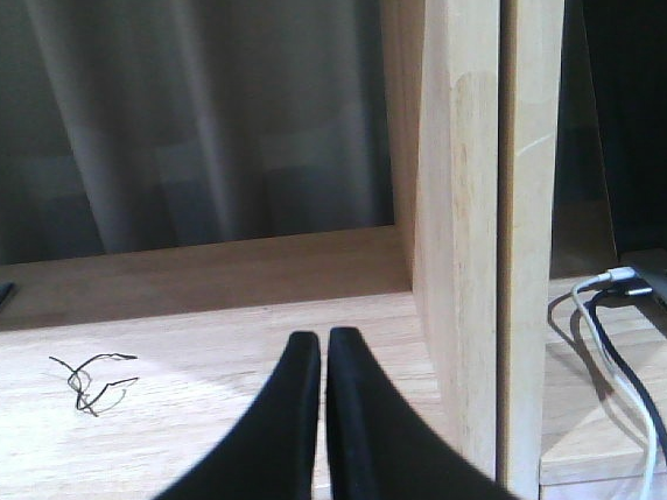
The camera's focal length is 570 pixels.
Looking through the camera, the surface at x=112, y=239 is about 62.5 cm away.
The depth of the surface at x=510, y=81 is 21.7 cm.
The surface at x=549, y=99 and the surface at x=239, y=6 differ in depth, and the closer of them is the surface at x=549, y=99.
